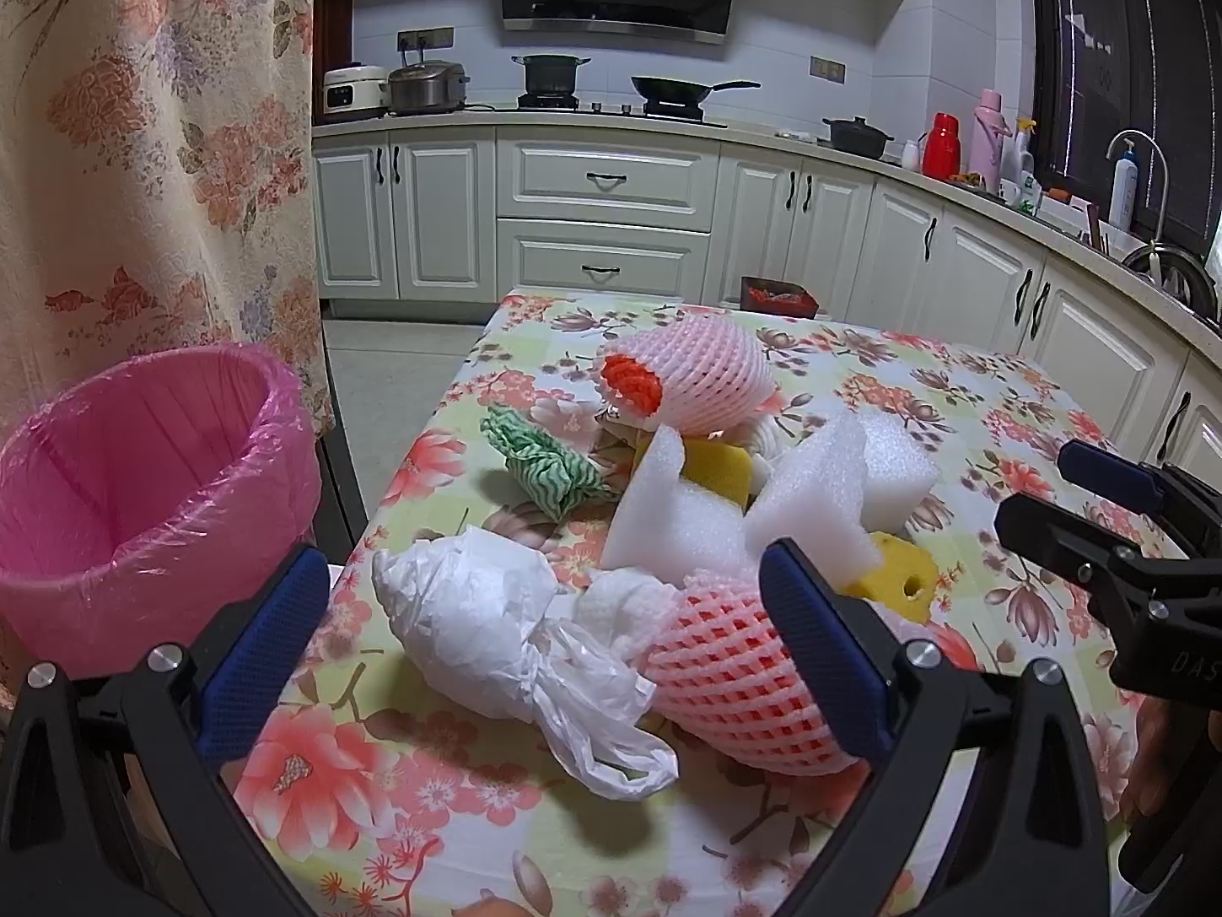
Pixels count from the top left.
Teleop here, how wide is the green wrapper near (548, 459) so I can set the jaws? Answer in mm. 35 mm
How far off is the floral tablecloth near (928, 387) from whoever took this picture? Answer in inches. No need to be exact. 17 in
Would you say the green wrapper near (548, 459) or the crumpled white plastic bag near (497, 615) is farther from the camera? The green wrapper
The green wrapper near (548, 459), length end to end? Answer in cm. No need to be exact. 8 cm
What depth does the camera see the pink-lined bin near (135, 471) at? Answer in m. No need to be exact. 0.32 m
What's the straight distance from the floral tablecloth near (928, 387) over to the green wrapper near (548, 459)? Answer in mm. 434 mm
